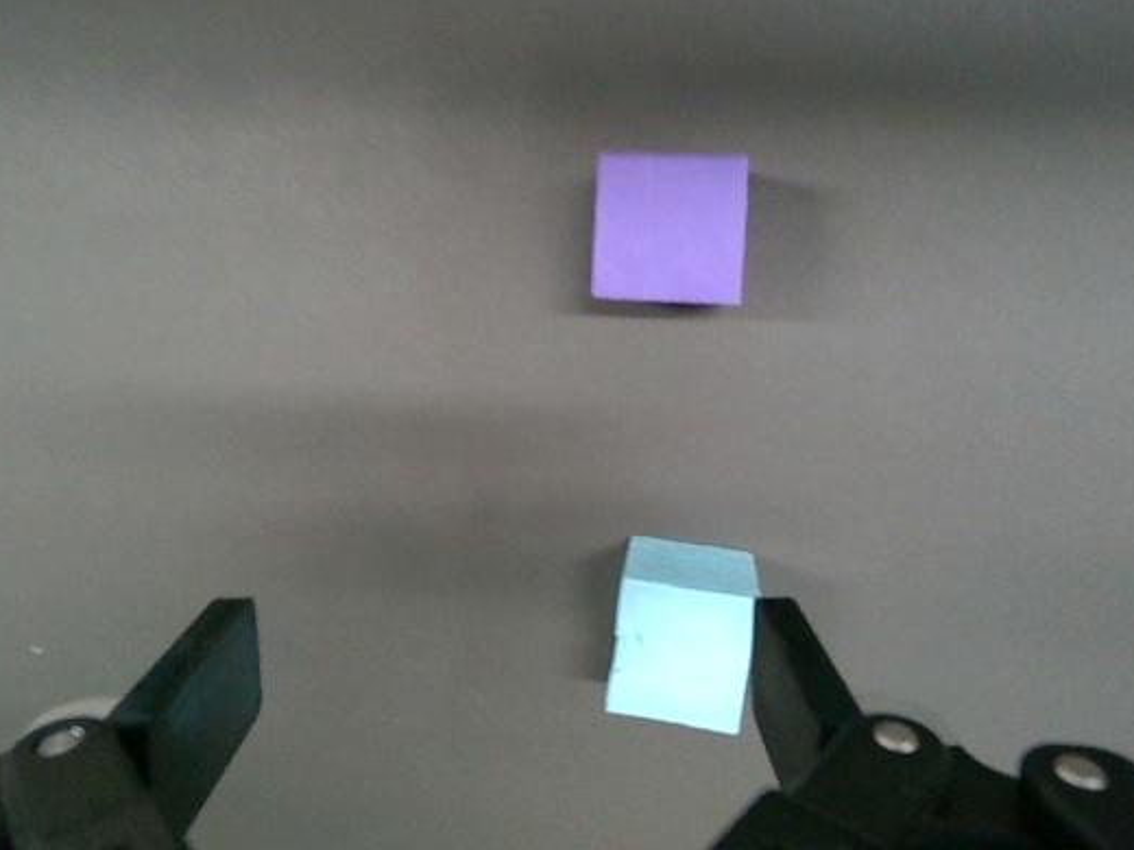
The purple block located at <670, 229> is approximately 6.1cm in width.
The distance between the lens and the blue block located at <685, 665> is 35.8cm.
